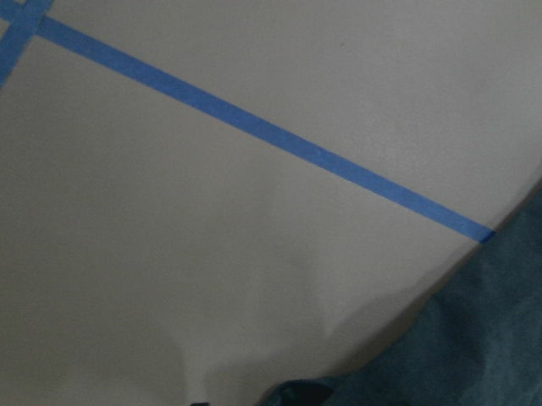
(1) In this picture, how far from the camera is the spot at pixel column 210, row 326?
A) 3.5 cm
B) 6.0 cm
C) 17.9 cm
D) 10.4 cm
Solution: C
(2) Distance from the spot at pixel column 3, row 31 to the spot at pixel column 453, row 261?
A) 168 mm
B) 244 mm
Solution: B
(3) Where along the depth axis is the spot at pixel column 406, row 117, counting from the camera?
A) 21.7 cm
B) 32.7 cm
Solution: A
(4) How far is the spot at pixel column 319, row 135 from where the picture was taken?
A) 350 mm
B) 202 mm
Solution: B
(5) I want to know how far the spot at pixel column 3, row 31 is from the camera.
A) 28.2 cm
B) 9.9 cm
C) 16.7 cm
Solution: C
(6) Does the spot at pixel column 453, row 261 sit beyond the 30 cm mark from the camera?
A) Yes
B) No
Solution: B
